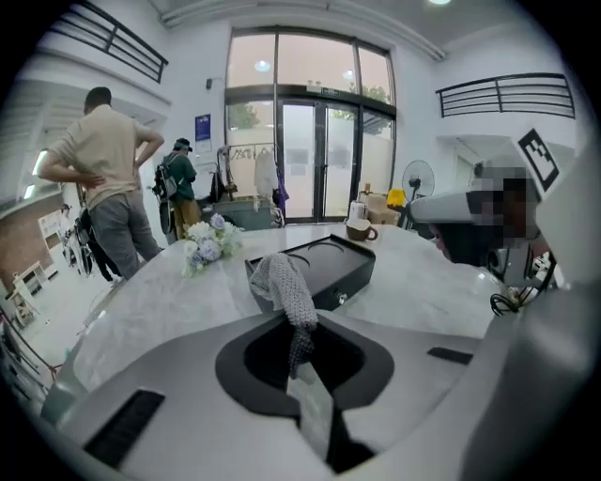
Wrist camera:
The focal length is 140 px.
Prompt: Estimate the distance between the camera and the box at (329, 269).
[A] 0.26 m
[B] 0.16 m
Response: A

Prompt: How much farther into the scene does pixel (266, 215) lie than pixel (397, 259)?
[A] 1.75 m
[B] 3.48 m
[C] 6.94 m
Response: A

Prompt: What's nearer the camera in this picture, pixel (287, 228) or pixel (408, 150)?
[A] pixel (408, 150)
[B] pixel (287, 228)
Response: B

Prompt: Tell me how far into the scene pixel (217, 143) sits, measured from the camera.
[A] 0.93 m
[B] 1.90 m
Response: B

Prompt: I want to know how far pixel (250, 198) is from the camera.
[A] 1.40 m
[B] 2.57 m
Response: B

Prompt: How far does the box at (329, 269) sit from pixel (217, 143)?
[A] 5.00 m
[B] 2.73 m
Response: B

